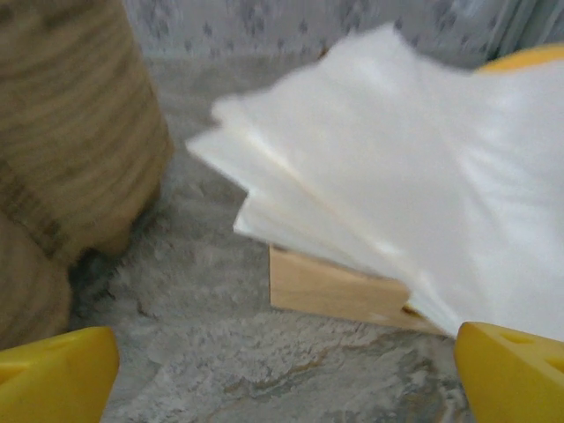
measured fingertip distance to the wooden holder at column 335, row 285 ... 7 cm
